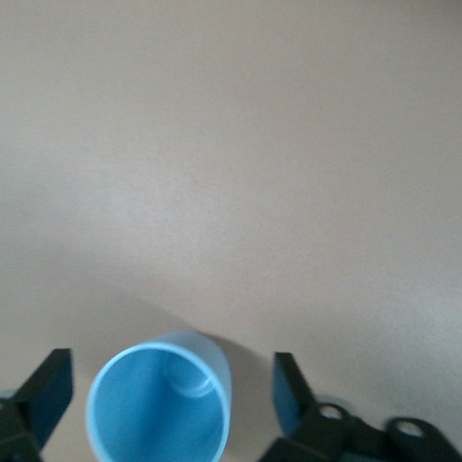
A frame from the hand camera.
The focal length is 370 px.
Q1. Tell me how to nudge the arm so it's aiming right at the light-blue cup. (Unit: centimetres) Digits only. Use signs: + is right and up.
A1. (-1.7, -6.9)

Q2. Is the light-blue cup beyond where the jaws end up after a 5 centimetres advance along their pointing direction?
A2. Yes.

